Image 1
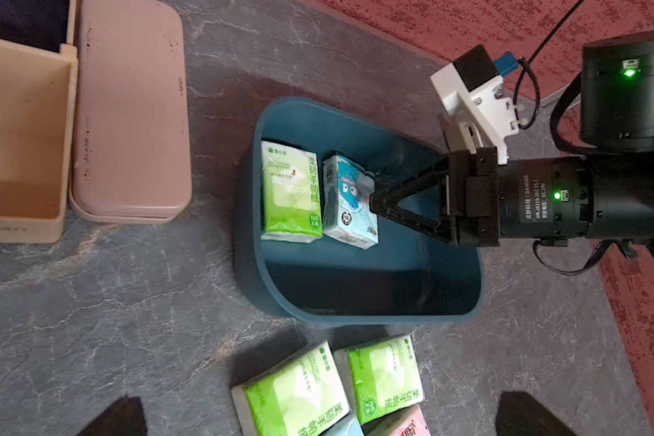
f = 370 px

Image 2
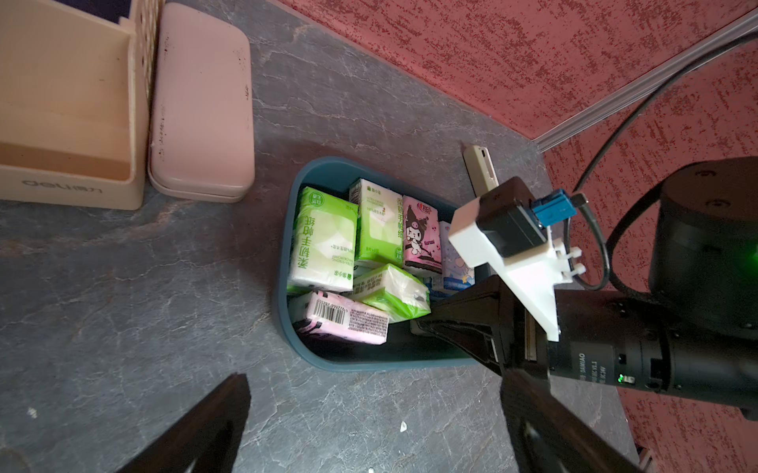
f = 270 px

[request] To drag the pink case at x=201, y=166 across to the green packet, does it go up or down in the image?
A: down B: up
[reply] A
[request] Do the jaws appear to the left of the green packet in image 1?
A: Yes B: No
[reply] B
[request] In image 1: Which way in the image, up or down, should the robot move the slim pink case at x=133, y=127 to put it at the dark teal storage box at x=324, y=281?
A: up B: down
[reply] B
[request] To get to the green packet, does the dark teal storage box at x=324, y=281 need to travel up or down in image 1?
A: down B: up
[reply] A
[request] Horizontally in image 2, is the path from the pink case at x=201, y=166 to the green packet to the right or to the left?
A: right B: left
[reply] A
